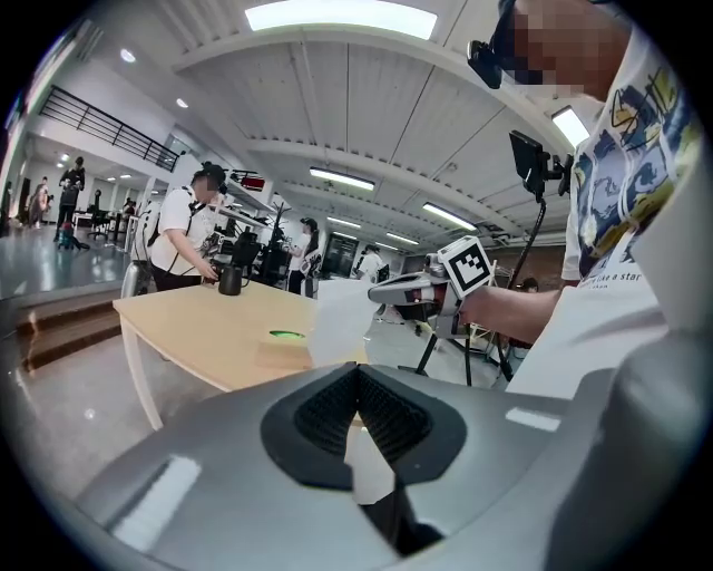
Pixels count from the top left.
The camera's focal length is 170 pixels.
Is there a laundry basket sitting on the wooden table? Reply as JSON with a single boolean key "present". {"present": false}
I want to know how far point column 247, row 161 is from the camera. 2.60 metres.
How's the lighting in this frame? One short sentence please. The room is brightly lit by ceiling lights.
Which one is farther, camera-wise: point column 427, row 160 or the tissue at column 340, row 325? Point column 427, row 160.
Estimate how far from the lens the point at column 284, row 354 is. 0.43 metres.
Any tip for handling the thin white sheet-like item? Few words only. Grip lightly, avoid tearing it.
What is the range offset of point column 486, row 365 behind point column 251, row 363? 2.17 metres.
